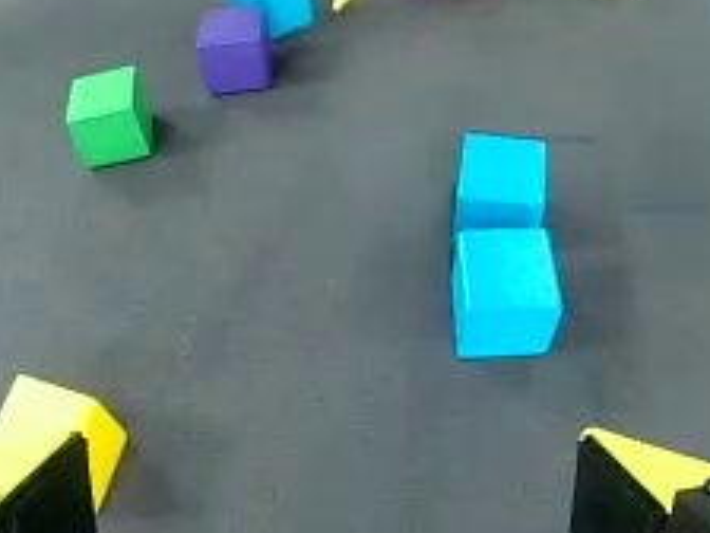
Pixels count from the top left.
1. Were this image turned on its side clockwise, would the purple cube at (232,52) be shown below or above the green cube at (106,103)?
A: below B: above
A
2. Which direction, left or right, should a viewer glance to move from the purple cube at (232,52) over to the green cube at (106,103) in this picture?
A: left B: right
A
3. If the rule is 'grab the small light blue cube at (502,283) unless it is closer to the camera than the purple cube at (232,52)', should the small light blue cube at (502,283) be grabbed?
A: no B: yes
A
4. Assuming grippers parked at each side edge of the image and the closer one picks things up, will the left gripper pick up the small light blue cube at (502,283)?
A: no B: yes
A
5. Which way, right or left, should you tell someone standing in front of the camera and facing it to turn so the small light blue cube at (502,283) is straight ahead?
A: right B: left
B
